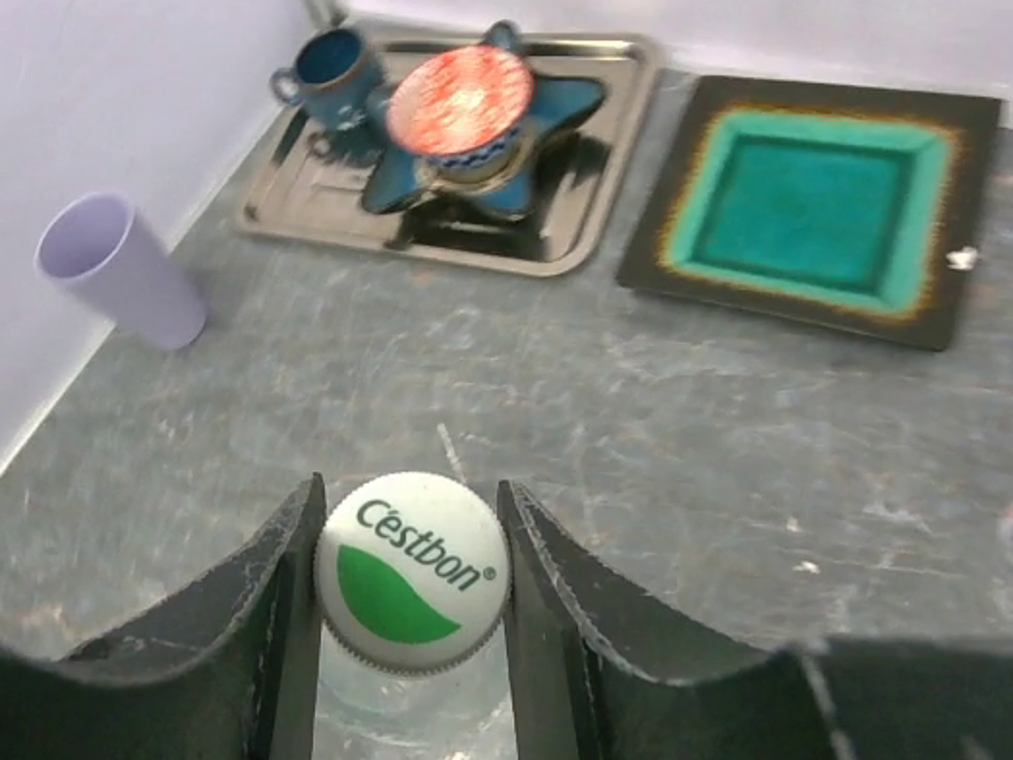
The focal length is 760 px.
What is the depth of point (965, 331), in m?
0.466
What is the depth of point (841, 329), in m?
0.480
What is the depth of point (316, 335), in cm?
62.6
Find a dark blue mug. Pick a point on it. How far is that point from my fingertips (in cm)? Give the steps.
Where the fingertips would meet: pixel (415, 500), depth: about 14.9 cm
Dark blue mug: pixel (333, 74), depth: about 71.6 cm
Forward = object depth - fingertip depth = 71.6 - 14.9 = 56.7 cm
Right of the fingertips: about -8.5 cm
Down from the fingertips: about -32.5 cm
Distance = sqrt(forward^2 + right^2 + down^2) = sqrt(56.7^2 + (-8.5)^2 + (-32.5)^2) = 65.9 cm
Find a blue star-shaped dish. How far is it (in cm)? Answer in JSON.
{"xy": [565, 101], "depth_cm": 60.7}
